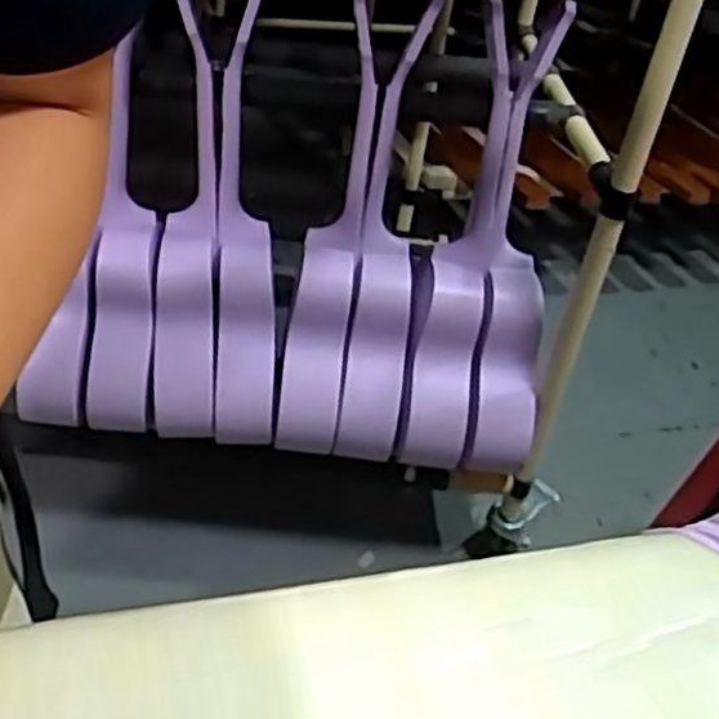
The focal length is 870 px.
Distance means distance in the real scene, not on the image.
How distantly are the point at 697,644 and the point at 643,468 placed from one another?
4.067 feet

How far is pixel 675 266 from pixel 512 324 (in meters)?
1.06

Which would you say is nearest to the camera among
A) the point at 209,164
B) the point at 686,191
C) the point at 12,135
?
the point at 12,135

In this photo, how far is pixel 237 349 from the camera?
1.04 metres

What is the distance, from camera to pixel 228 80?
98.9 centimetres

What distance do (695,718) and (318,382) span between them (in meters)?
0.78

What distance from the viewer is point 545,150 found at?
5.377ft

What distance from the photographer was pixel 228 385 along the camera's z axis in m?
1.04

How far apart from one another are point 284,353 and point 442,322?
19.3 centimetres

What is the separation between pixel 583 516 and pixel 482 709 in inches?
45.35

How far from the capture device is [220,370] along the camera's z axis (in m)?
1.04

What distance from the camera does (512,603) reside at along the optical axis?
12.35 inches

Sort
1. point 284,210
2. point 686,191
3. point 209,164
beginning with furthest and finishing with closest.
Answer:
point 284,210 > point 686,191 > point 209,164

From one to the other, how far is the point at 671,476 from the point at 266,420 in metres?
0.71

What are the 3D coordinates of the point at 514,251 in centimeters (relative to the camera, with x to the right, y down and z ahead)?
(19.2, -13.6, 109.0)

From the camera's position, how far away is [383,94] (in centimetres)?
100.6

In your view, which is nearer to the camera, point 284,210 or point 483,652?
point 483,652

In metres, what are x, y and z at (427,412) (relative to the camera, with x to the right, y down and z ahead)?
(0.079, 0.061, 1.062)

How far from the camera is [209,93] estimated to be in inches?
39.39

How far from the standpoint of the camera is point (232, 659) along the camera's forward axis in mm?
277

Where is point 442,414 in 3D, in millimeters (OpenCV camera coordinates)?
(97, 62, 1066)

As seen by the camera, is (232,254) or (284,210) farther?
(284,210)
